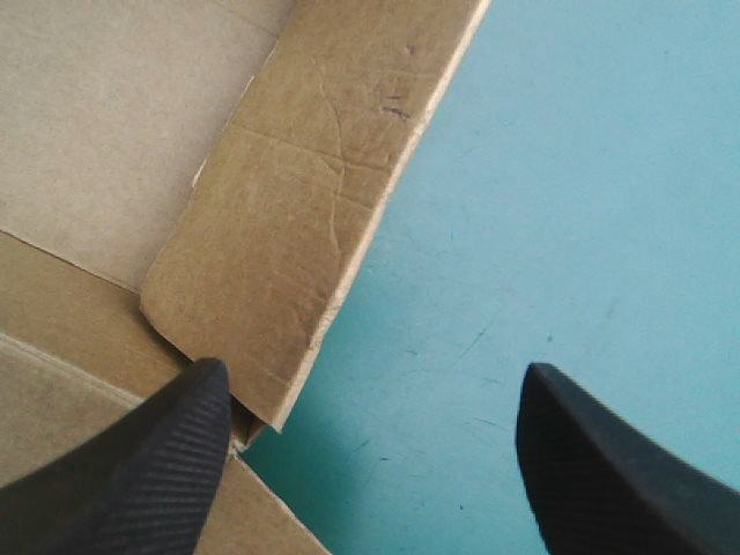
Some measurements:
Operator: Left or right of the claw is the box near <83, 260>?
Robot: Left
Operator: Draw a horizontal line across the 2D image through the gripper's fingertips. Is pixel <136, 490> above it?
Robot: No
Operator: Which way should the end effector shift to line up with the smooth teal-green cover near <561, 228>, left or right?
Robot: Right
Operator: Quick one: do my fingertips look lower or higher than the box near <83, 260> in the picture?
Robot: Lower
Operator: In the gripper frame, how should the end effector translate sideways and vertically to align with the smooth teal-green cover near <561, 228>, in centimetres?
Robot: Right 10.1 centimetres, down 2.4 centimetres
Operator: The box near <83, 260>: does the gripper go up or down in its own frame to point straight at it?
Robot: Down
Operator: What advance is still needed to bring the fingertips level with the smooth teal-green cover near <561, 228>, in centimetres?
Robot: 18.9 centimetres
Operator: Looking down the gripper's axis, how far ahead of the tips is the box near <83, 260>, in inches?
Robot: 6.0 inches
